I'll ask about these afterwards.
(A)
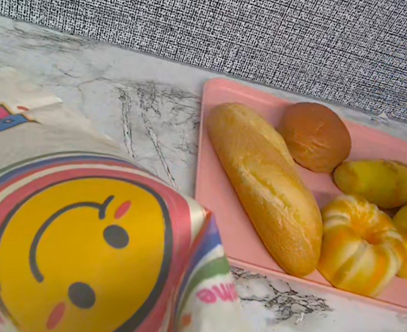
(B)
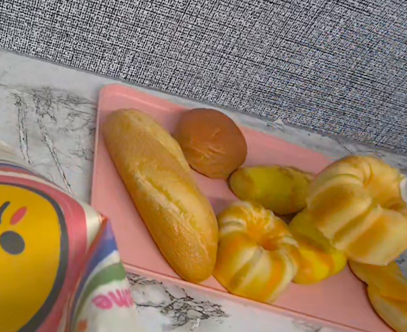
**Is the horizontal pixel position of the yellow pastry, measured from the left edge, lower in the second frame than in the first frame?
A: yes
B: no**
A

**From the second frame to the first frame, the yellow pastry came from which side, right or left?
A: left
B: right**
A

